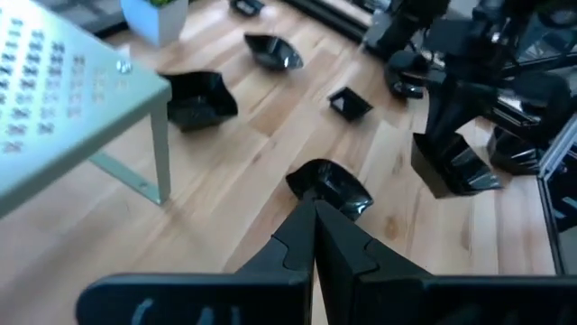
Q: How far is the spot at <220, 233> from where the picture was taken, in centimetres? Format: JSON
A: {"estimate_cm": 30.1}
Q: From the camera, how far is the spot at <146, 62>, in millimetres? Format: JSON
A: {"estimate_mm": 412}
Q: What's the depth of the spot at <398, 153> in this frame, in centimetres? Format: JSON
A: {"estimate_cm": 46.4}
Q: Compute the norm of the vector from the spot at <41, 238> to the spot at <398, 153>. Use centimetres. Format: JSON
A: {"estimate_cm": 44.8}
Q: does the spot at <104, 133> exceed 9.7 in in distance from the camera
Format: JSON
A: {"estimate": false}
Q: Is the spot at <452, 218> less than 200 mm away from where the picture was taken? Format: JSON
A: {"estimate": false}
